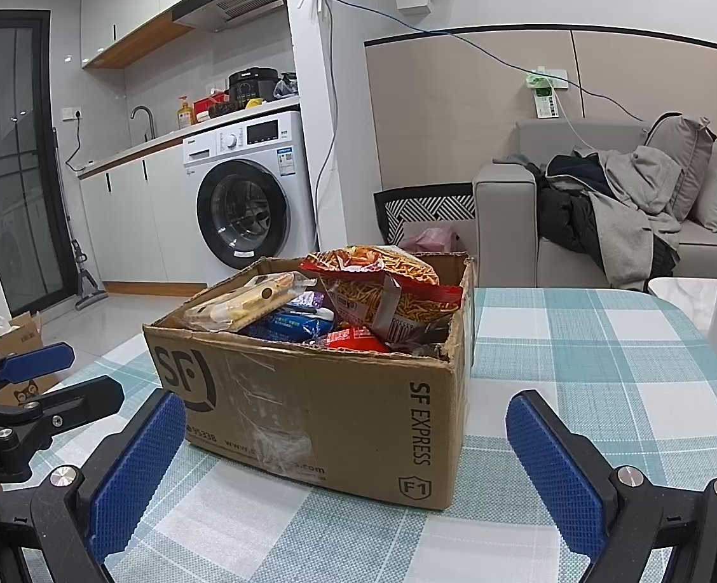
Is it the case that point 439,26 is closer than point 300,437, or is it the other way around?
point 300,437

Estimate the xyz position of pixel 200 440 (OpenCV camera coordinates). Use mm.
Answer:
(-124, 119, 275)

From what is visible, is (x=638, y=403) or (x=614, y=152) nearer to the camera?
(x=638, y=403)

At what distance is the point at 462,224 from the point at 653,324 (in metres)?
2.104

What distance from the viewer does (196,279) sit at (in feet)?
7.754

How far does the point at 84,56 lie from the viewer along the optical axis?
89.07 inches

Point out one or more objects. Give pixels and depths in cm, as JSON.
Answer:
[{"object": "blue packet", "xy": [293, 322], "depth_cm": 28.0}, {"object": "box", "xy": [328, 405], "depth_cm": 20.1}]

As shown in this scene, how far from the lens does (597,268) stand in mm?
1122

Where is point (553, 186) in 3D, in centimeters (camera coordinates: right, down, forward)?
(72.7, -38.5, 128.7)

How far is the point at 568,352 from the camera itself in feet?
1.158

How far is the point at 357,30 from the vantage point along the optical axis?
6.724 feet

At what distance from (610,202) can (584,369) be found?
1086 mm

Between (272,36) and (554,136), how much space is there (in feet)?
6.505

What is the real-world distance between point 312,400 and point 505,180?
4.204ft

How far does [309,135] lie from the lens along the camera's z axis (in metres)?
1.688

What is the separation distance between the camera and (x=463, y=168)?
2.361 metres

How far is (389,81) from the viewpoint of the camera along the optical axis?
229.1cm

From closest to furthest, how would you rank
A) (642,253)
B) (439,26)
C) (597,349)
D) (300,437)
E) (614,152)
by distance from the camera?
1. (300,437)
2. (597,349)
3. (642,253)
4. (614,152)
5. (439,26)
